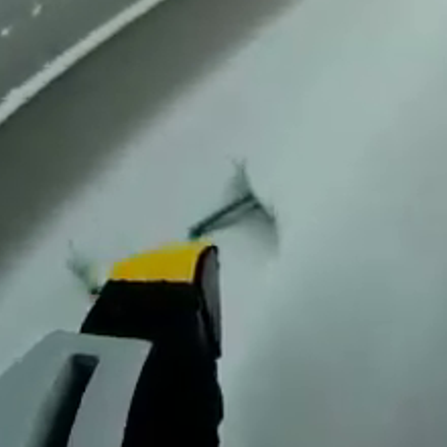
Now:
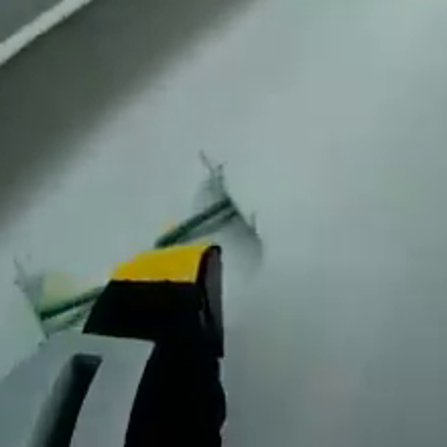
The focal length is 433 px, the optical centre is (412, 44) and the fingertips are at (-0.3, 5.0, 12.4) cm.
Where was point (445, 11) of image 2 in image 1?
out of view
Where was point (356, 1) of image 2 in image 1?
[365, 20]
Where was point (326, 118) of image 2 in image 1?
[337, 125]
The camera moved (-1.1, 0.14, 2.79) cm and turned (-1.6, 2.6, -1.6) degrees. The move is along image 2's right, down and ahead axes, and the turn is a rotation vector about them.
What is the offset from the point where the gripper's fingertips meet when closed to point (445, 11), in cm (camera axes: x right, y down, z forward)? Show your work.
In image 1: out of view, so can't triangulate
Depth by eye ≈ 31.3 cm
Right of the camera = (x − centre x) × depth / focal length = (445 − 412) × 31.3 / 433 = 2.4 cm
Down from the camera = (y − centre y) × depth / focal length = (11 − 44) × 31.3 / 433 = -2.4 cm
From the fingertips = (right, down, depth) − fingertips = (2.4, -2.4, 31.3) − (-0.3, 5.0, 12.4) = (2.7, -7.4, 18.9) cm
Between the fingers? no
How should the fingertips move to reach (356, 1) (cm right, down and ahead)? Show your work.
In image 1: (365, 20)
Lens distortion: small
With the camera's turn undone = (365, 20) rotated by (1.6, -2.6, 1.6) degrees = (346, 6)
Parallax in x = 346 − 356 = -10 px
Pixels from centre = 346 − 412 = -66 px
Depth = (focal length × move right − pixels from centre × move ahead) / parallax = (433 × (-1.1) − (-66) × 2.79) / (-10) = (-476.3 − (-184.14)) / (-10) = -292.16 / (-10) = 29.2 cm
Right of the camera = (x − centre x) × depth / focal length = (356 − 412) × 29.2 / 433 = -3.8 cm
Down from the camera = (y − centre y) × depth / focal length = (1 − 44) × 29.2 / 433 = -2.9 cm
From the fingertips = (right, down, depth) − fingertips = (-3.8, -2.9, 29.2) − (-0.3, 5.0, 12.4) = (-3.5, -7.9, 16.8) cm
Between the fingers? no
